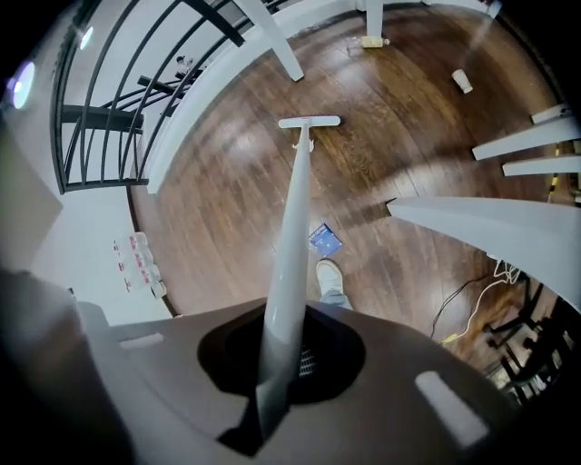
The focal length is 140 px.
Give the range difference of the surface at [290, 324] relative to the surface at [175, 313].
-1487 mm.
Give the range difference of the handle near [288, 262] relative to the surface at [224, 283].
-786 mm.
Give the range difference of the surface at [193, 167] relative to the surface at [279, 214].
165 mm.
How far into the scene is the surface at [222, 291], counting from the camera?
913 mm.
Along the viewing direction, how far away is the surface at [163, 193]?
1020 mm.
